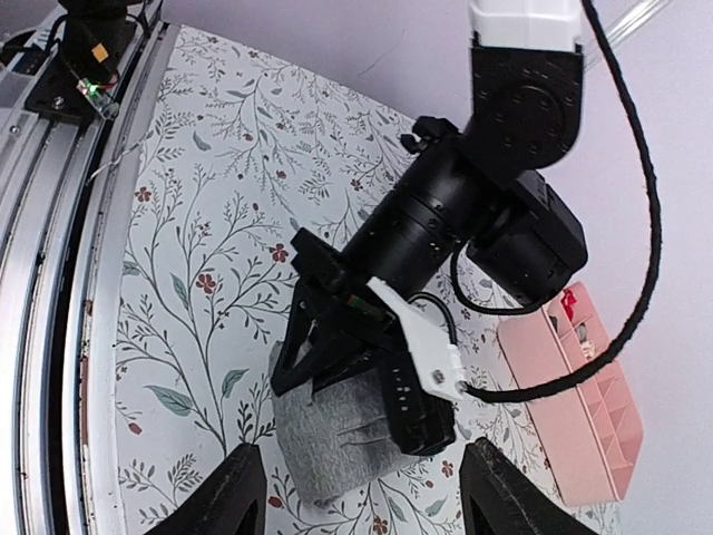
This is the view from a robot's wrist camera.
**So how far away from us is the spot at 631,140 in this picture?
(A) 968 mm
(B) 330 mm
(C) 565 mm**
C

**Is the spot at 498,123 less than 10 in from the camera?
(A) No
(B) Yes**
B

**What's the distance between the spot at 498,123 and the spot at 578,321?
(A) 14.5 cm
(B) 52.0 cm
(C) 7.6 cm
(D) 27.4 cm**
B

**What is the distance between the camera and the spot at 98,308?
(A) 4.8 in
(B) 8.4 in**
B

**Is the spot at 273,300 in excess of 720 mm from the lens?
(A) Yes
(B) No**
B

